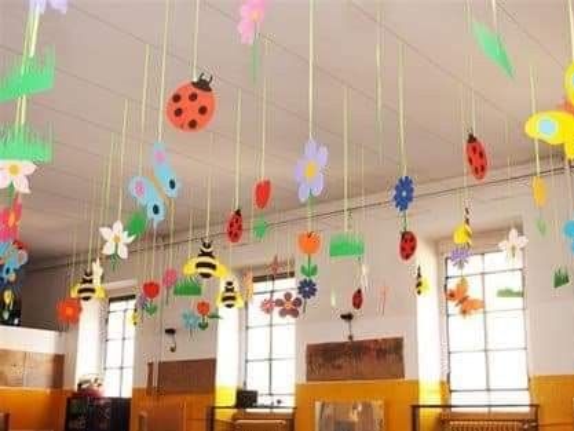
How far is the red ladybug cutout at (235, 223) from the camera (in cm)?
508.2
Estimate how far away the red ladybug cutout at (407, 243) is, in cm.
533.2
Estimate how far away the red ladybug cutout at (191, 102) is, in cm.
327.1
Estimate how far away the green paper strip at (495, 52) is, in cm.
293.8
